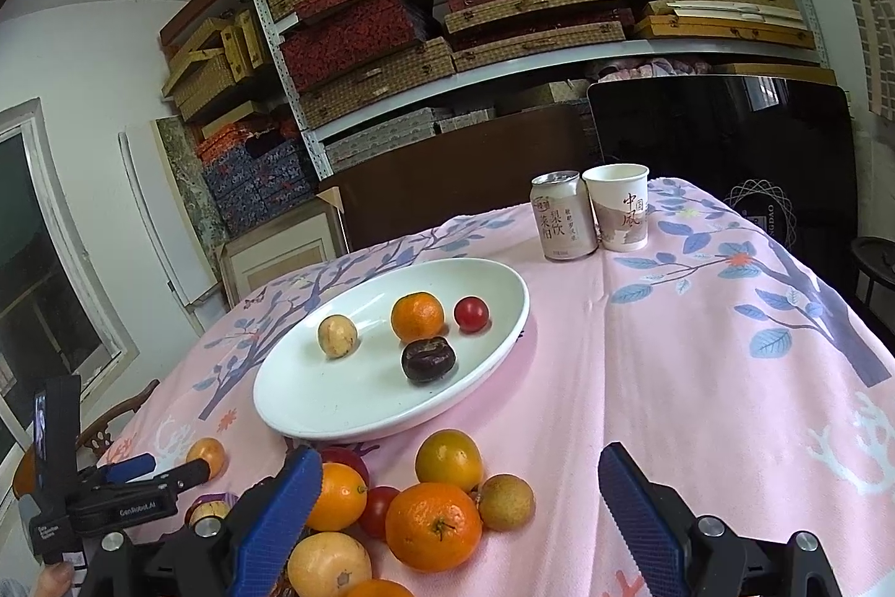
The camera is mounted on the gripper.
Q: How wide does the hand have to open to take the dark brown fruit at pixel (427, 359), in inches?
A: Probably around 1.6 inches.
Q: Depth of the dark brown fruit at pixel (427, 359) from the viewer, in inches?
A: Maybe 11.0 inches.
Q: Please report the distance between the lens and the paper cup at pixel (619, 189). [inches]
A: Roughly 13.0 inches from the viewpoint.
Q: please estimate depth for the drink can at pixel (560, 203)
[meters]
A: 0.365 meters or so.
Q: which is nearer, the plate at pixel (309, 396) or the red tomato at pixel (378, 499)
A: The red tomato is the nearer one.
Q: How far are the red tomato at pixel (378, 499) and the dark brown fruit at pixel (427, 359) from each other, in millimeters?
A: ~117 millimeters
